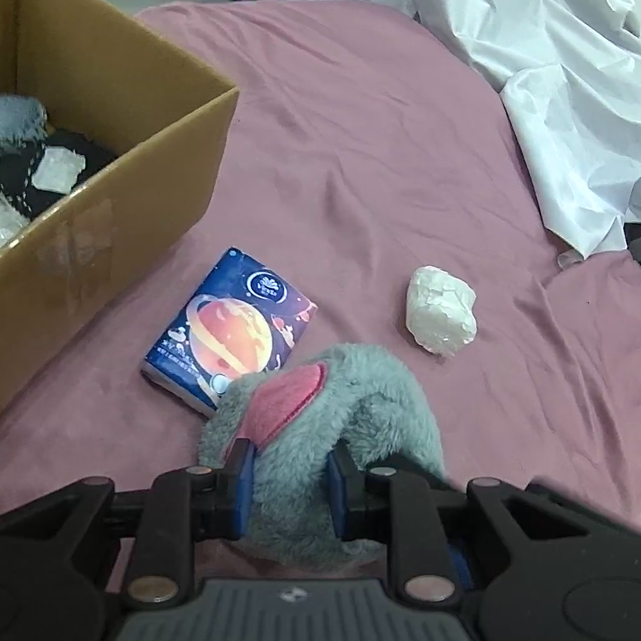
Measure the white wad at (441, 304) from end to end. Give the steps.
True span: about 4.7 cm
Edges: (439, 355), (443, 270)
Span in pixels = sqrt((443 - 439)^2 + (355 - 270)^2) = 85 px
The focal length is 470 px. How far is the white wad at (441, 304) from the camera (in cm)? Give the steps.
Distance from the camera = focal length * true span / span in pixels = 470 * 4.7 / 85 = 26.0 cm
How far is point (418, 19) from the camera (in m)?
0.529
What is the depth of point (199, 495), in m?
0.100
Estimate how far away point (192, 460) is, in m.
0.186
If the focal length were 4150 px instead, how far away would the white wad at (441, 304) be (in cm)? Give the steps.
Distance from the camera = focal length * true span / span in pixels = 4150 * 4.7 / 85 = 229.5 cm
